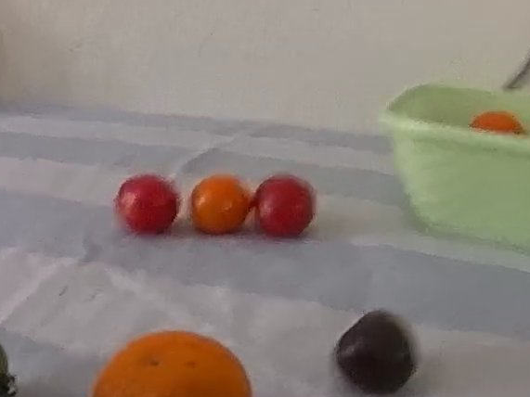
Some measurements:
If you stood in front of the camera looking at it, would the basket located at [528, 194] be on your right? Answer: no
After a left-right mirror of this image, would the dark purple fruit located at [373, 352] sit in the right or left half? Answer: left
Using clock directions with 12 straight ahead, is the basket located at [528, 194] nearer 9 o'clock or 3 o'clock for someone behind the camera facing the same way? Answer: 3 o'clock
